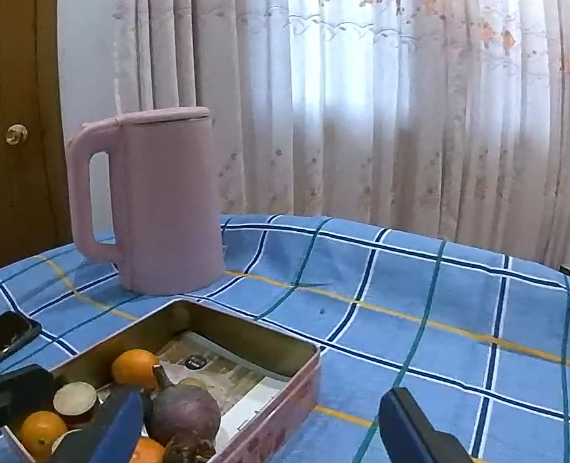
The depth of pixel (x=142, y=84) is 923 millimeters.
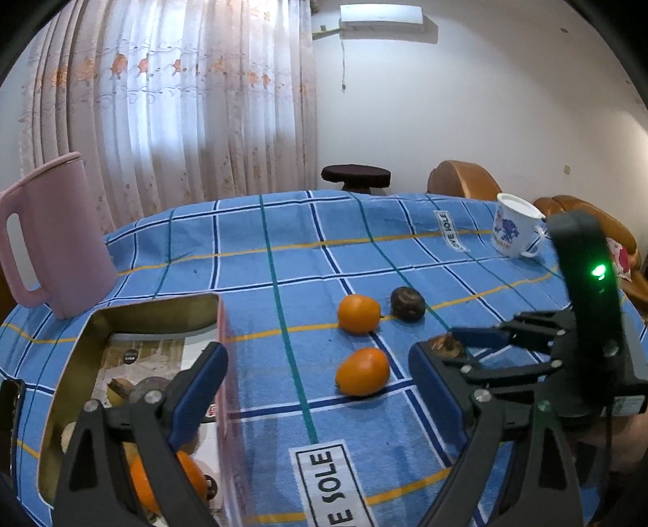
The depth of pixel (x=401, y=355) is 199 millimeters.
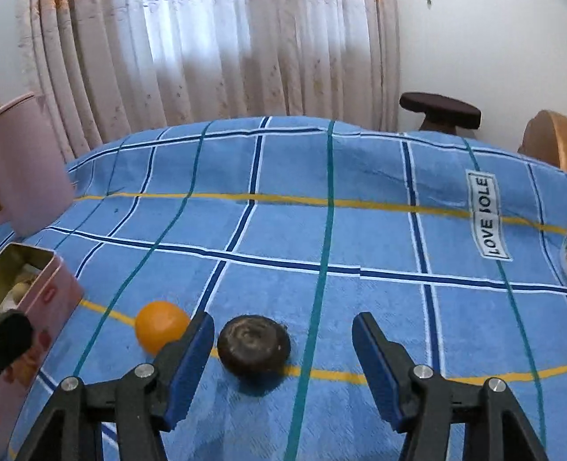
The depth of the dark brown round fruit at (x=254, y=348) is 128 millimeters.
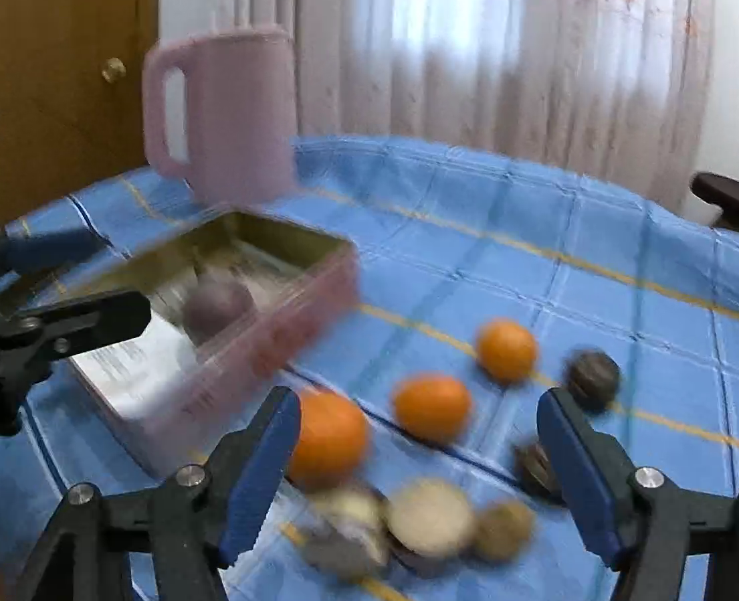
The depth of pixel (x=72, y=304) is 110 millimeters.
